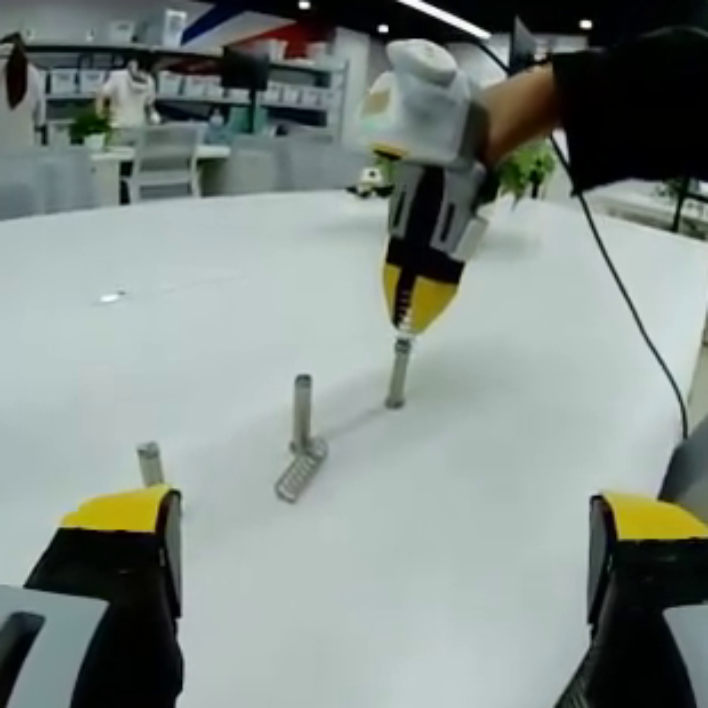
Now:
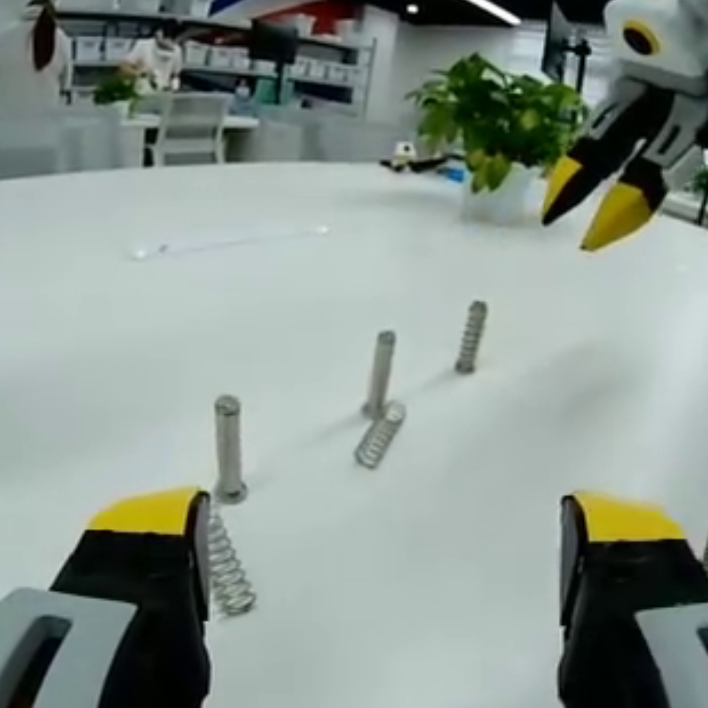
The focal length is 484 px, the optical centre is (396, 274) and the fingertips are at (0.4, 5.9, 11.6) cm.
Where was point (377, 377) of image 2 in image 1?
[300, 417]
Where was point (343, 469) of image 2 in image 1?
[269, 502]
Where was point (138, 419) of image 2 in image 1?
[92, 456]
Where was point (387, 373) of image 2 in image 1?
[308, 413]
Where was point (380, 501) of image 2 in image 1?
[307, 532]
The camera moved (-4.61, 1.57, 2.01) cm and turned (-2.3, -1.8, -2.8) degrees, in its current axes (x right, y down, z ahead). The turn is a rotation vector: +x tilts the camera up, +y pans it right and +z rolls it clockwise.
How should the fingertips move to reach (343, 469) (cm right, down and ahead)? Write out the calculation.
Match in image 1: (269, 502)
Lens distortion: too large to triangulate
Depth by eye ≈ 25.2 cm
Right of the camera ≈ -2.9 cm
Down from the camera ≈ 10.8 cm
From the fingertips = (right, down, depth) − fingertips = (-2.9, 10.8, 25.2) − (0.4, 5.9, 11.6) = (-3.3, 4.9, 13.6) cm
Between the fingers? no
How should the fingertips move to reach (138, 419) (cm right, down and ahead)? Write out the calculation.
Match in image 1: (92, 456)
Lens distortion: too large to triangulate
Depth by eye ≈ 25.3 cm
Right of the camera ≈ -15.6 cm
Down from the camera ≈ 8.7 cm
From the fingertips = (right, down, depth) − fingertips = (-15.6, 8.7, 25.3) − (0.4, 5.9, 11.6) = (-16.0, 2.8, 13.7) cm
Between the fingers? no
